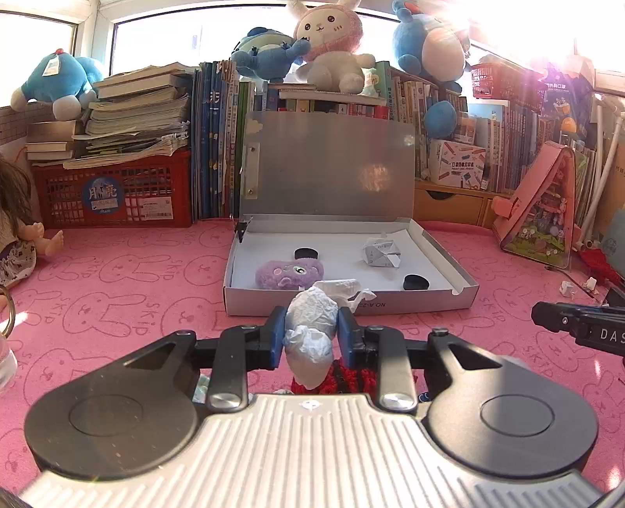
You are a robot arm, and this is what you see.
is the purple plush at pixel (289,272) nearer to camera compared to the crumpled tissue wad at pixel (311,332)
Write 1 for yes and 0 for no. 0
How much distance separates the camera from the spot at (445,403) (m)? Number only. 0.056
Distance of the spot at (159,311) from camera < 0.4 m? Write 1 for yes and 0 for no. 1
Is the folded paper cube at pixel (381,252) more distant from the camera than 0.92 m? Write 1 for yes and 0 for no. 0
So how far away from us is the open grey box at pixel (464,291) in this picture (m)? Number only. 0.312
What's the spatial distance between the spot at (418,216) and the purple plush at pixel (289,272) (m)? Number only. 0.370
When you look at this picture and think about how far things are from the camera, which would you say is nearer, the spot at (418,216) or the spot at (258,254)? spot at (258,254)
